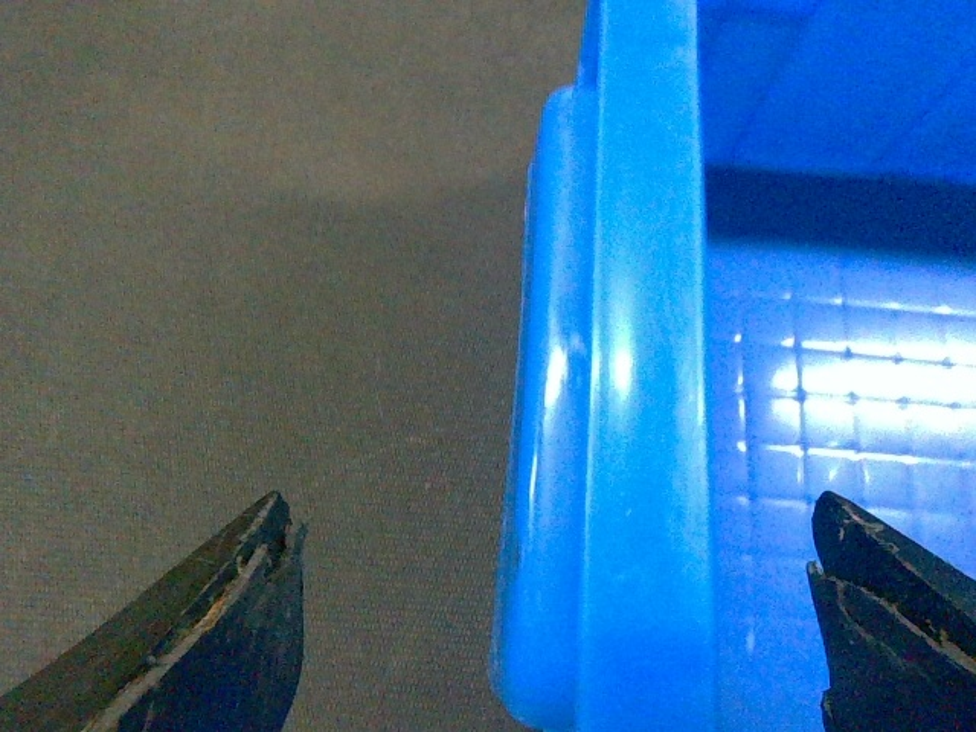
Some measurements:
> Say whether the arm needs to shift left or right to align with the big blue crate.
Right
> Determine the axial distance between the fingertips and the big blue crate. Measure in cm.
14.5 cm
